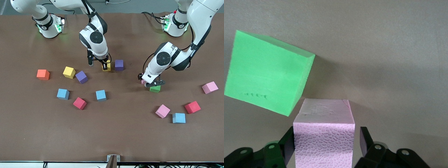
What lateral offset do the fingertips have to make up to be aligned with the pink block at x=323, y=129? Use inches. left by 0.1
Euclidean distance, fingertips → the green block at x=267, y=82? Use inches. 3.7
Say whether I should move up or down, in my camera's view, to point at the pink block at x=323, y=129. up
